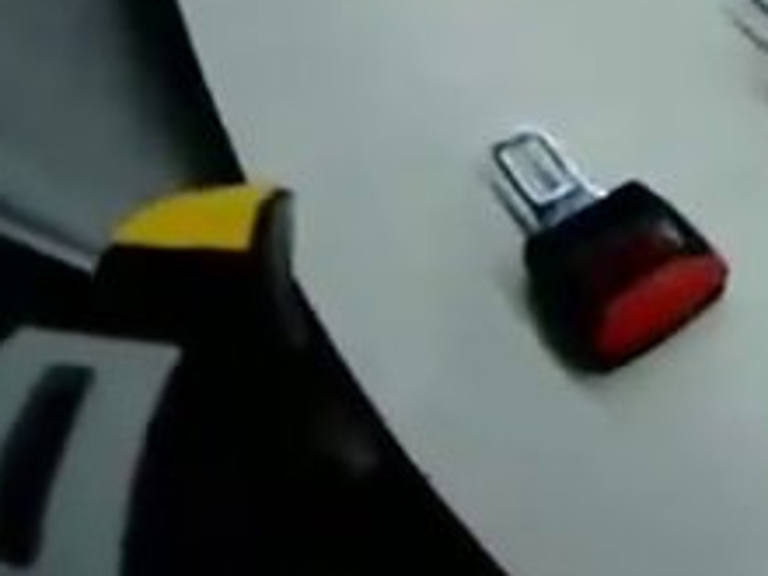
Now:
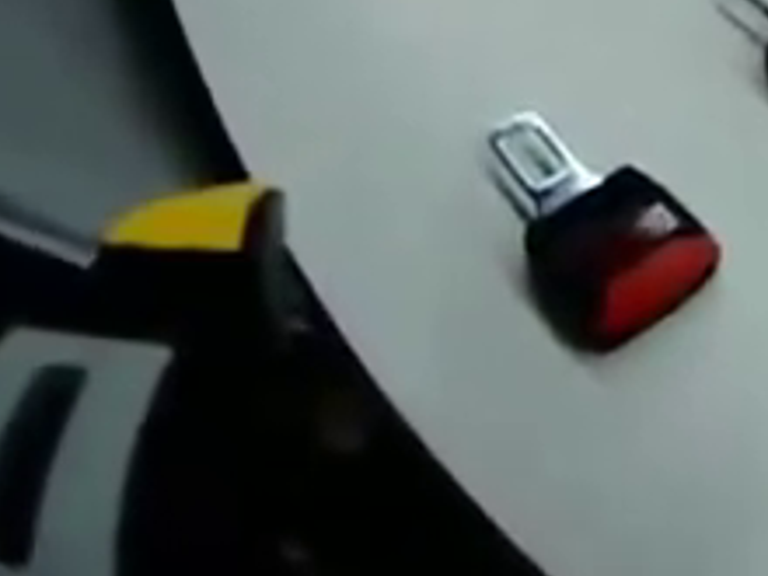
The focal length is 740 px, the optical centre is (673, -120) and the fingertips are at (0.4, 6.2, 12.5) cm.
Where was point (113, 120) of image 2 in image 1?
[119, 122]
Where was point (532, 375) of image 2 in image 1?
[531, 395]
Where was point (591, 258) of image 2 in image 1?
[594, 276]
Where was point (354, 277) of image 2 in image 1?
[353, 295]
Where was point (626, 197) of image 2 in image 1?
[632, 213]
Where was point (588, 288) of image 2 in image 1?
[589, 306]
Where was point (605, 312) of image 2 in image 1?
[607, 331]
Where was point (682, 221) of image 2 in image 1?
[688, 239]
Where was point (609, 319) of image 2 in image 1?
[610, 338]
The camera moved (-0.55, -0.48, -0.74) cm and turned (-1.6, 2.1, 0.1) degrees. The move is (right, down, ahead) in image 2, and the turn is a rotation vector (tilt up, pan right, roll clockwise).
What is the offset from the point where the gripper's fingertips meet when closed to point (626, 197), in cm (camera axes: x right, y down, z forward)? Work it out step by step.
Match in image 1: (632, 213)
Lens distortion: large, but it has little effect on this depth
Corrected for the turn = (632, 213) rotated by (1.6, -2.1, -0.1) degrees = (606, 189)
Parallax in x = 606 - 626 = -20 px
Pixels from centre = 606 - 673 = -67 px
Depth = (focal length * move right - pixels from centre * move ahead) / parallax = (740 * (-0.55) - (-67) * (-0.74)) / (-20) = (-407 - 49.58) / (-20) = -456.58 / (-20) = 22.8 cm
Right of the camera ~ -1.6 cm
Down from the camera ~ 10.5 cm
From the fingertips = (right, down, depth) - fingertips = (-1.6, 10.5, 22.8) - (0.4, 6.2, 12.5) = (-2.0, 4.3, 10.3) cm
Between the fingers? no
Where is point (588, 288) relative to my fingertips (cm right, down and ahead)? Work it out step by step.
Match in image 1: (589, 306)
Lens distortion: large, but it has little effect on this depth
Corrected for the turn = (589, 306) rotated by (1.6, -2.1, -0.1) degrees = (564, 281)
Parallax in x = 564 - 588 = -24 px
Pixels from centre = 564 - 673 = -109 px
Depth = (focal length * move right - pixels from centre * move ahead) / parallax = (740 * (-0.55) - (-109) * (-0.74)) / (-24) = (-407 - 80.66) / (-24) = -487.66 / (-24) = 20.3 cm
Right of the camera ~ -2.6 cm
Down from the camera ~ 12.6 cm
From the fingertips = (right, down, depth) - fingertips = (-2.6, 12.6, 20.3) - (0.4, 6.2, 12.5) = (-3.0, 6.4, 7.8) cm
Between the fingers? no
